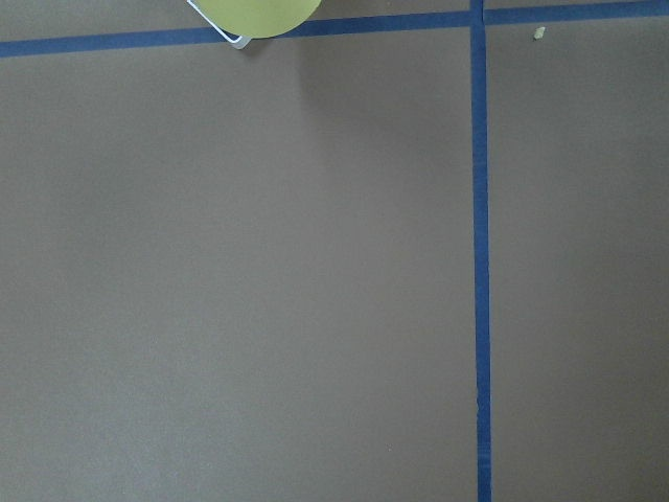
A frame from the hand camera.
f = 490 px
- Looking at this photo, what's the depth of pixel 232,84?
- approx. 32.7 centimeters
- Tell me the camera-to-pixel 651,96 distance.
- approx. 31.7 centimeters
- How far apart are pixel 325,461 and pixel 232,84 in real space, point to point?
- approx. 27.6 centimeters
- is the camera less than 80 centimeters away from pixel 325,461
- yes
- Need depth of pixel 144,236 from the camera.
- approx. 34.3 centimeters
